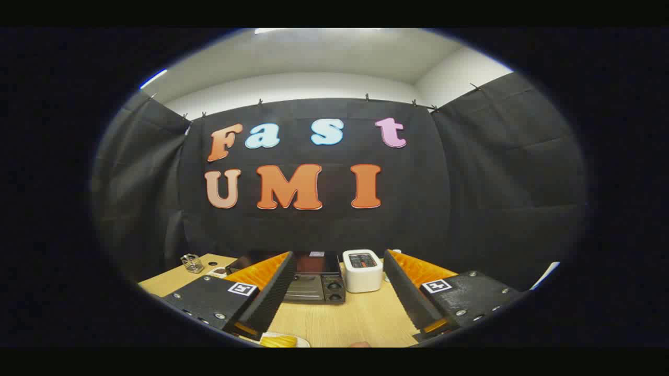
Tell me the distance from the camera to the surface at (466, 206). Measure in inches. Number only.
31
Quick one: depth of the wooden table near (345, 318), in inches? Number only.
15
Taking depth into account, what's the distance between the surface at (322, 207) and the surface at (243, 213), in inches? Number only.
18
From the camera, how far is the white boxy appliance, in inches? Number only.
20
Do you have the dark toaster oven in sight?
yes
